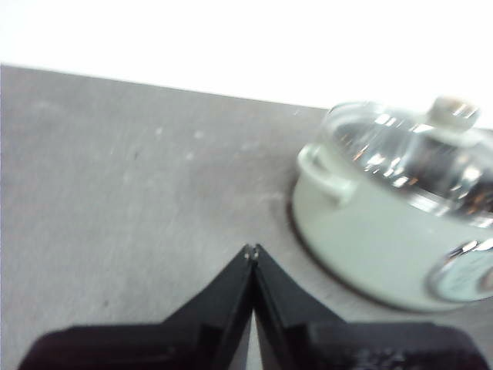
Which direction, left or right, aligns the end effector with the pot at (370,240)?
right
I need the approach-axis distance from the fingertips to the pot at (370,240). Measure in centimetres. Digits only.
17.8
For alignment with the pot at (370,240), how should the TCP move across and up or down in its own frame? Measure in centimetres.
right: 11.2; down: 9.3
